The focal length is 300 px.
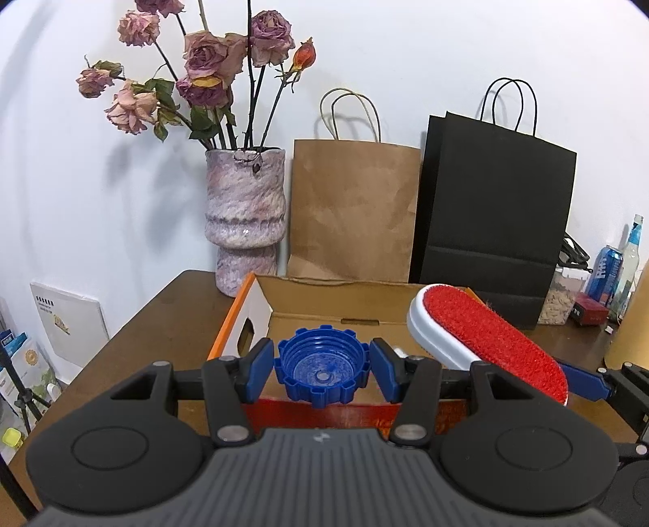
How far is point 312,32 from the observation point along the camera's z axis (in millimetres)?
404

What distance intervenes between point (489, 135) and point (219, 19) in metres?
0.515

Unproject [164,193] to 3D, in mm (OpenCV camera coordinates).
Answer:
(-325, -158, 547)

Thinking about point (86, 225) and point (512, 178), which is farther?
point (86, 225)

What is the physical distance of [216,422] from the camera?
0.206ft

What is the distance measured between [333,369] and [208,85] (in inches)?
12.44

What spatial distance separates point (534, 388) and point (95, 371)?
41.8cm

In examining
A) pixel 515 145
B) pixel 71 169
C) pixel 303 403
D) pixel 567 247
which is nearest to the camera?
pixel 303 403

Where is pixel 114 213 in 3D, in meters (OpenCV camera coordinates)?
(-0.483, -0.132, 0.573)

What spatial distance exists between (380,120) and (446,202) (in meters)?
0.186

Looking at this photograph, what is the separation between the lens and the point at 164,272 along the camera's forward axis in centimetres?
61.9

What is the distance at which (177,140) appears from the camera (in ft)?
1.644

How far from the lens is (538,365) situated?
14.7cm

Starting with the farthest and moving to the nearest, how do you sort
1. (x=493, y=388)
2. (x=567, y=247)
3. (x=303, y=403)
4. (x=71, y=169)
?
(x=71, y=169)
(x=567, y=247)
(x=303, y=403)
(x=493, y=388)

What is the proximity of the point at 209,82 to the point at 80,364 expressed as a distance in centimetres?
107.3

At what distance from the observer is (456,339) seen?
0.162 m

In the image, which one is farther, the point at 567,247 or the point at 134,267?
the point at 134,267

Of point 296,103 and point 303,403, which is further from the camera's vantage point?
point 296,103

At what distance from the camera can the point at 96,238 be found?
60.4 cm

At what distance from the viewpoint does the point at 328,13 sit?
1.265 feet

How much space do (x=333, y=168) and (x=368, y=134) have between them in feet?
0.314

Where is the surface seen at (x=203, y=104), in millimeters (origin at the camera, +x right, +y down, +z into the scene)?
(-146, -202, 308)

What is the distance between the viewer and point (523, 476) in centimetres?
3.8
